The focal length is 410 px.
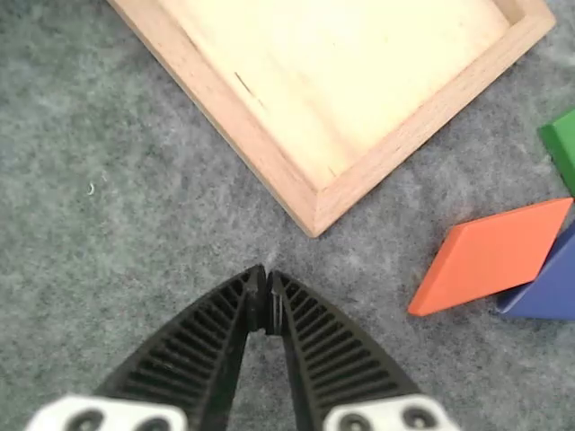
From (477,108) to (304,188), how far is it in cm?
7.8

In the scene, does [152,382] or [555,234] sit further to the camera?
[555,234]

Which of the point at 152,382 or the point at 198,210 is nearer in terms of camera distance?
the point at 152,382

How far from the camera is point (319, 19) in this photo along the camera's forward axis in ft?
0.471

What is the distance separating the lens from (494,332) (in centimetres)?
15.0

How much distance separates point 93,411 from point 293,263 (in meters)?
0.079

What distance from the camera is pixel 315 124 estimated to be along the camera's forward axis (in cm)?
14.1

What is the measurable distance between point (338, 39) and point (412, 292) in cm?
9.3

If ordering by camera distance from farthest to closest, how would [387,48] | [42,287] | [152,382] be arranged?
1. [387,48]
2. [42,287]
3. [152,382]

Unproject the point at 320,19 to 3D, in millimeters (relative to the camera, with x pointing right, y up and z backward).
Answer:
(13, 67, -143)

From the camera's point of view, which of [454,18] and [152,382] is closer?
[152,382]

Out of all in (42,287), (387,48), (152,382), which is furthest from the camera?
(387,48)

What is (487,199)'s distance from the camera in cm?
15.2

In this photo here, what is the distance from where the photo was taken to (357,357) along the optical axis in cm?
9.2

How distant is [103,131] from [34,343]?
6.9 cm

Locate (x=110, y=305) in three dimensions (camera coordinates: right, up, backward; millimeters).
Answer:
(-54, -30, -129)

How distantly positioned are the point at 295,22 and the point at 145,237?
89 mm

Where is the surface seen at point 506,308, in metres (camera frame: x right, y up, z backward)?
(0.079, -0.035, -0.146)

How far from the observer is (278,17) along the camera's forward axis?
141 millimetres

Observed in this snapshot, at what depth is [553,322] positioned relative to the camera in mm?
155

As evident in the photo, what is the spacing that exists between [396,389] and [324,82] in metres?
0.101

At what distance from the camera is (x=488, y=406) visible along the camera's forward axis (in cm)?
14.9

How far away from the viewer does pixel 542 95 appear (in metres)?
0.160
